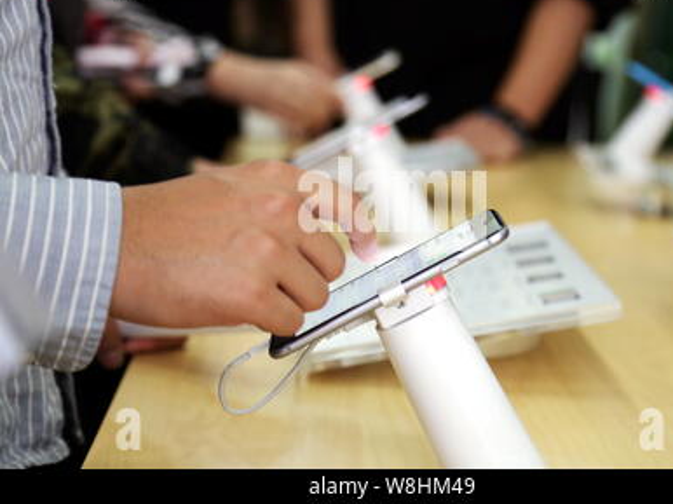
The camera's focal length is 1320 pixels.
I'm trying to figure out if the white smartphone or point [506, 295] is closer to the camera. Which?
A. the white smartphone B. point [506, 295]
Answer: A
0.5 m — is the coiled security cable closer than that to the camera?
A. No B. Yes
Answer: A
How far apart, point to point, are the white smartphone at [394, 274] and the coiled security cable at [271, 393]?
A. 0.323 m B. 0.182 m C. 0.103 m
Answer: C
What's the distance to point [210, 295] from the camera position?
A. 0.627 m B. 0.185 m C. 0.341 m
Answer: A
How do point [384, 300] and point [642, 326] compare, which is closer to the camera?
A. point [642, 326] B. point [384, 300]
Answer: B
